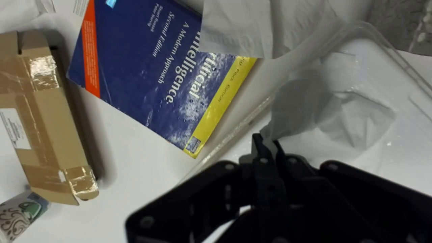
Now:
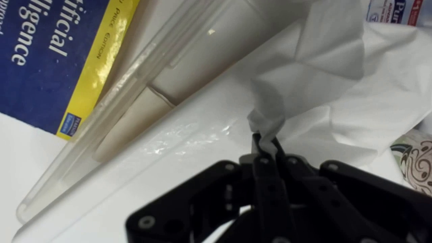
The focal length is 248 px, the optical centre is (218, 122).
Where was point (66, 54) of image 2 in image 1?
[198, 97]
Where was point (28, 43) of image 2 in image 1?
[177, 89]
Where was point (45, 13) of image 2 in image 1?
[190, 70]
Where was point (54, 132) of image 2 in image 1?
[182, 148]
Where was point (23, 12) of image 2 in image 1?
[178, 70]
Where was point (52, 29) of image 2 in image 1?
[193, 80]
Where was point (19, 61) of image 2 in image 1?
[169, 99]
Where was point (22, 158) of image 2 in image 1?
[155, 160]
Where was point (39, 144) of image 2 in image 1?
[167, 153]
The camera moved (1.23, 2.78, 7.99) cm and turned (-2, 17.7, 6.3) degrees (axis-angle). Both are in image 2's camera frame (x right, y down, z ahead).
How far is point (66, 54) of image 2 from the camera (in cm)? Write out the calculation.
In image 1: (198, 97)
Lens distortion: small
With the camera's turn undone = (198, 97) rotated by (2, -17.7, -6.3) degrees = (113, 93)
Shift in x = 113 - 66 = 47 px
Pixels from centre = 113 - 218 = -105 px
Depth = (focal length × move right - pixels from centre × move ahead) / shift = (248 × 1.23 - (-105) × 7.99) / 47 = (305.04 - (-838.95)) / 47 = 1143.99 / 47 = 24.3 cm
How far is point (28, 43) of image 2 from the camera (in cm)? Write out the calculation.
In image 1: (177, 89)
Lens distortion: small
With the camera's turn undone = (177, 89) rotated by (2, -17.7, -6.3) degrees = (86, 86)
Shift in x = 86 - 28 = 58 px
Pixels from centre = 86 - 218 = -132 px
Depth = (focal length × move right - pixels from centre × move ahead) / shift = (248 × 1.23 - (-132) × 7.99) / 58 = (305.04 - (-1054.68)) / 58 = 1359.72 / 58 = 23.4 cm
